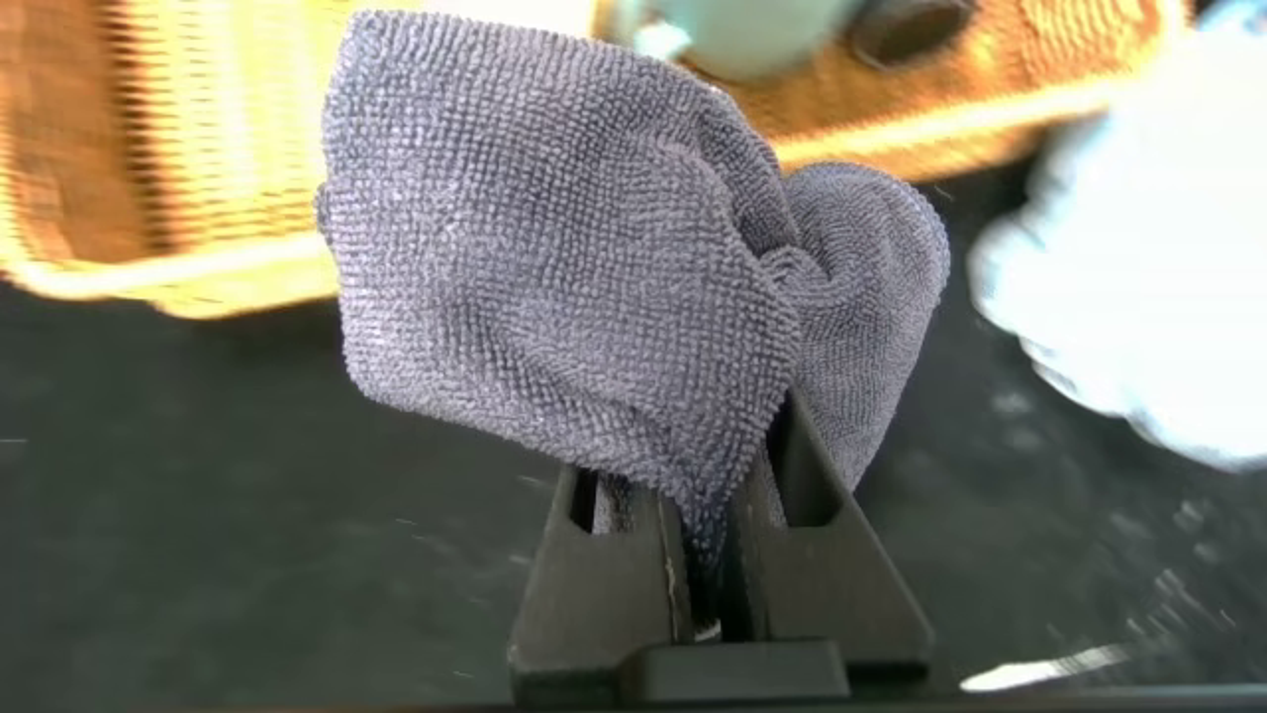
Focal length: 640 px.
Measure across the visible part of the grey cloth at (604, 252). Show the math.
True size: about 5.6 cm
Endpoints: (511, 438), (692, 77)
Apparent size = sqrt((692 - 511)^2 + (438 - 77)^2) = 404 px
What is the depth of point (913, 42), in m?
0.25
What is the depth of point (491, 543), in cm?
26.0
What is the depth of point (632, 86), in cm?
8.4
